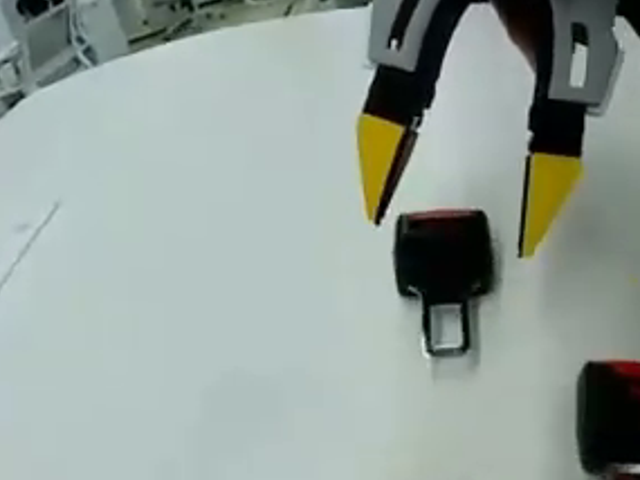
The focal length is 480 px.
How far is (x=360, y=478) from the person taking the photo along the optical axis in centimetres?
17.7

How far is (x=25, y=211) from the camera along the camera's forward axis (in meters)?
0.41

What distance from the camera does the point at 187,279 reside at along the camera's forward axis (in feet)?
0.93

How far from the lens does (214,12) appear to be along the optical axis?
2.75 m

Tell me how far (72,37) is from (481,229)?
3.09 m

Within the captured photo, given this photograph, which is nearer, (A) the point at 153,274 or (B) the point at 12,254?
(A) the point at 153,274

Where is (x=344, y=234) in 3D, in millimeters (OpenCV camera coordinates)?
(14, -3, 279)

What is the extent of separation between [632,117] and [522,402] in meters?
0.27

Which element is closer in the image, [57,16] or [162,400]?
[162,400]

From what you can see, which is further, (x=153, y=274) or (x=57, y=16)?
(x=57, y=16)

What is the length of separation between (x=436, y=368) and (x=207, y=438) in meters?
0.11

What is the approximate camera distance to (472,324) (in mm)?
216

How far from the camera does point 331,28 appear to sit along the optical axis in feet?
1.82

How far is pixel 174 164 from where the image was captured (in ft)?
1.27

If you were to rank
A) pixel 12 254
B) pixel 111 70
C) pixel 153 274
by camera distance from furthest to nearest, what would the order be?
1. pixel 111 70
2. pixel 12 254
3. pixel 153 274

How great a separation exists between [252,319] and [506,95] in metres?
0.27

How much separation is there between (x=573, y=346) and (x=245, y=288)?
0.18 m

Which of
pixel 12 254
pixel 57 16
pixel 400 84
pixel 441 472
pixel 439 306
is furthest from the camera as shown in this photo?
pixel 57 16

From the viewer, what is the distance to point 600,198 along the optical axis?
0.26 m

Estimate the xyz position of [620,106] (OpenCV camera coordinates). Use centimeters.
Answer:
(24.0, -12.0, 32.8)

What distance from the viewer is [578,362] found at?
0.616 ft

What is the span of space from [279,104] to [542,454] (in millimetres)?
355

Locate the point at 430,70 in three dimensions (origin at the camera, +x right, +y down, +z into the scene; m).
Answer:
(0.045, -0.075, 0.195)
